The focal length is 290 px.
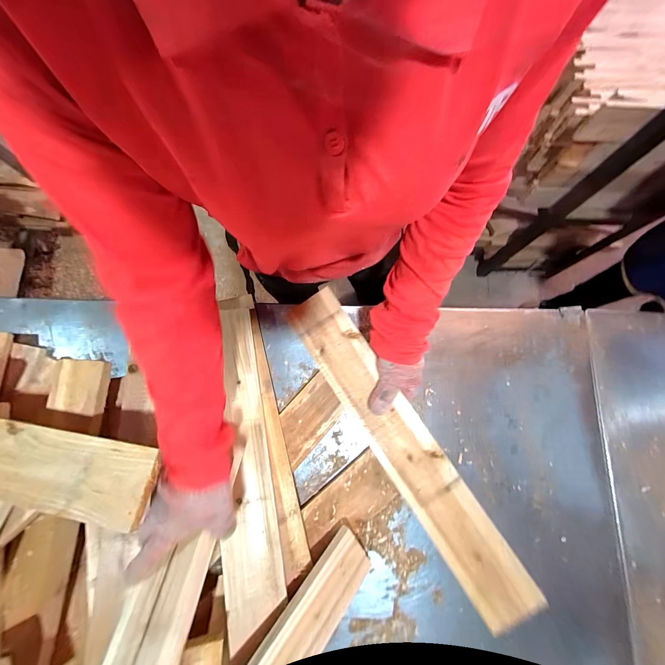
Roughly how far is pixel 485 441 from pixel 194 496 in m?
0.44

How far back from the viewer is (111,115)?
6.11 inches

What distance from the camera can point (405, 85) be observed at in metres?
0.17

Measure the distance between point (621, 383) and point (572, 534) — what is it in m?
0.29

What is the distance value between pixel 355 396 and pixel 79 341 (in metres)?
0.49

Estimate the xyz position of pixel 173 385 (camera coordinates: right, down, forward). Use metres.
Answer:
(-0.168, 0.056, 0.309)

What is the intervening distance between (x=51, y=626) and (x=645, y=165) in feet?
4.83

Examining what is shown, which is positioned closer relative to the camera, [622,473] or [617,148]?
[622,473]

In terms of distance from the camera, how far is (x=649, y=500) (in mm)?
465

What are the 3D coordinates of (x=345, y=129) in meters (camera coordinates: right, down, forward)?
(0.008, -0.126, 0.181)

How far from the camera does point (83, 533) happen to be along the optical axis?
39.5 centimetres

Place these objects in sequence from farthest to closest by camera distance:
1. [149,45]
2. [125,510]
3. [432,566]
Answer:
[432,566], [125,510], [149,45]

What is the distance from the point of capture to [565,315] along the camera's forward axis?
537mm

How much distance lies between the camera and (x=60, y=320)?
52.2 centimetres

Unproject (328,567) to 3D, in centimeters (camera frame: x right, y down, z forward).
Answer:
(-0.5, 31.7, 39.4)

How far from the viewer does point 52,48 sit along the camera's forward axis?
130 millimetres

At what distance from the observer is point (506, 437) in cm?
49.2

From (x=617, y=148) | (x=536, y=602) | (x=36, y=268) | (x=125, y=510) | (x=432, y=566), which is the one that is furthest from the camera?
(x=36, y=268)

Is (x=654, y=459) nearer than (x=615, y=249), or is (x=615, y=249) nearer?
(x=654, y=459)

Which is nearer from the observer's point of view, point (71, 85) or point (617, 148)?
point (71, 85)

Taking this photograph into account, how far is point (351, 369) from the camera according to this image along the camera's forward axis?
423 mm

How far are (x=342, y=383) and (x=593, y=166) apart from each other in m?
0.88

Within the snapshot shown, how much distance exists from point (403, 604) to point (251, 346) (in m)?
0.46
